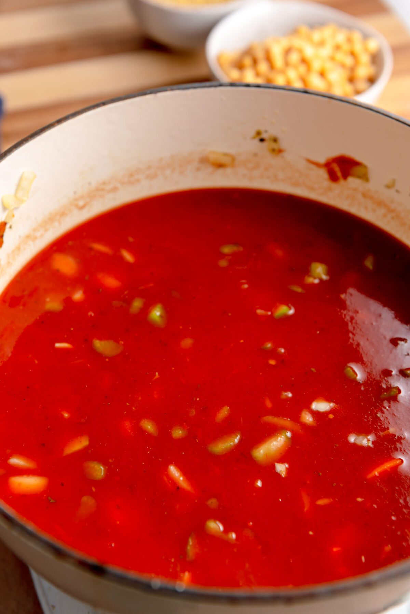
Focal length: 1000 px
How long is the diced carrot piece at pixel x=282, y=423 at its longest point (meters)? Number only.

0.021

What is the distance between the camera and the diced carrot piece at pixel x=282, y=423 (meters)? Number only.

0.492

